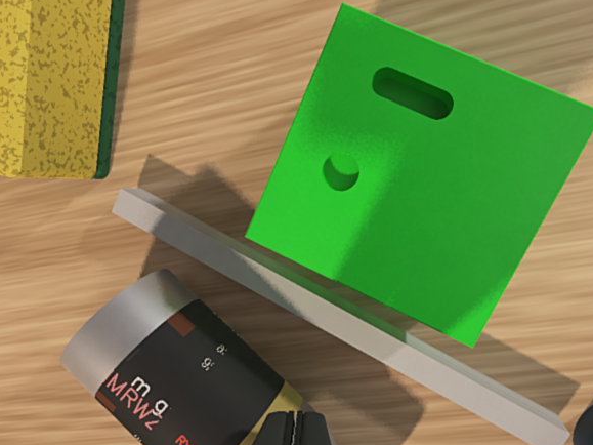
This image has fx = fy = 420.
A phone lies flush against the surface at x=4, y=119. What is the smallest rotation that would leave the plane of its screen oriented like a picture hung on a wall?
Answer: 90 deg.
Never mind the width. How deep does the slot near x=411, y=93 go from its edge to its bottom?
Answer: 1 centimetre.
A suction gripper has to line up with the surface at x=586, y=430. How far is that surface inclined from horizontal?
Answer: 85 deg.
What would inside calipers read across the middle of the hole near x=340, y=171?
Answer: 1 centimetre.
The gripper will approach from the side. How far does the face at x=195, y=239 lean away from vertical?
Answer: 90 deg.
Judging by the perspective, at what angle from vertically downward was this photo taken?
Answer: 14 deg.
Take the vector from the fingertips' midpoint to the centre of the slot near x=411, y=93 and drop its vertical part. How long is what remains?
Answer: 9 centimetres.
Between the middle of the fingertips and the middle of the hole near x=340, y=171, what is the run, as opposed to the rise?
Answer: 7 centimetres.
